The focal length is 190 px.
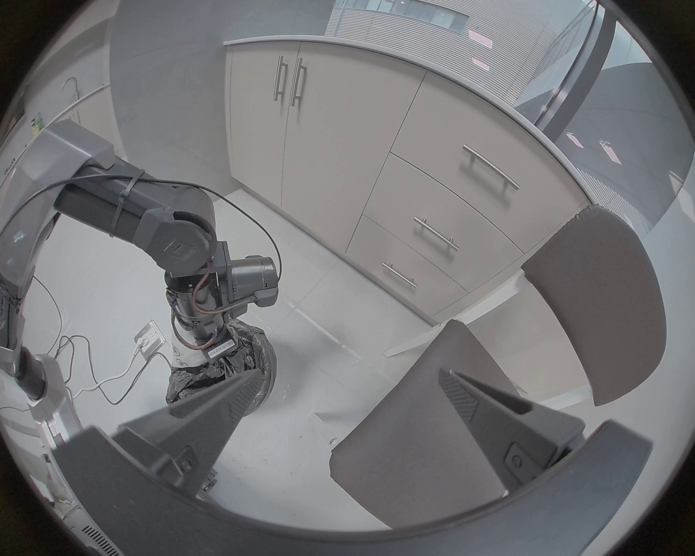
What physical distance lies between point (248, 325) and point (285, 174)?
23.05 inches

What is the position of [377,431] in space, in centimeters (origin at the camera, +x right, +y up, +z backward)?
(4.0, -21.0, -20.9)

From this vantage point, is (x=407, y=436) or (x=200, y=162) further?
(x=200, y=162)

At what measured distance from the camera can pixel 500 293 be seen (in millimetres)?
292

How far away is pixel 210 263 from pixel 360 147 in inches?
19.31

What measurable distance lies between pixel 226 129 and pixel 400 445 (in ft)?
3.996

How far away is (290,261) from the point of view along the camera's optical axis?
2.725ft

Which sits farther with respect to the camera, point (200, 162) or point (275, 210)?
point (275, 210)

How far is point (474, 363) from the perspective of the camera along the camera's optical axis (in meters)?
0.306

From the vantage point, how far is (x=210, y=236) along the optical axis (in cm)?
12.8

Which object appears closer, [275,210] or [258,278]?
[258,278]

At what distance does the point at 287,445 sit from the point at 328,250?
0.825m

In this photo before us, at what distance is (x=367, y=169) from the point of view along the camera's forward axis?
49.3 centimetres

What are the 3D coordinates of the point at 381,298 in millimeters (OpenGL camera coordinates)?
(157, -98, -866)

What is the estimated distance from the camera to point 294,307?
725 millimetres

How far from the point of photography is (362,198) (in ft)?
1.871

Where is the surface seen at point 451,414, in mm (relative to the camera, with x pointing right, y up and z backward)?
(169, -223, -238)

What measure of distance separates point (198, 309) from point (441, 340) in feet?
1.274

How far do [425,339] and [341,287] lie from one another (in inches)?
17.46

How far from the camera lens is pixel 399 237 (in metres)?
0.592

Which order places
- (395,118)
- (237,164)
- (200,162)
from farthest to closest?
(237,164)
(200,162)
(395,118)

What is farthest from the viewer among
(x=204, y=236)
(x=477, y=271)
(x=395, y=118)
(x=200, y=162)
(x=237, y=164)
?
(x=237, y=164)

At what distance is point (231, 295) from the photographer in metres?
0.188
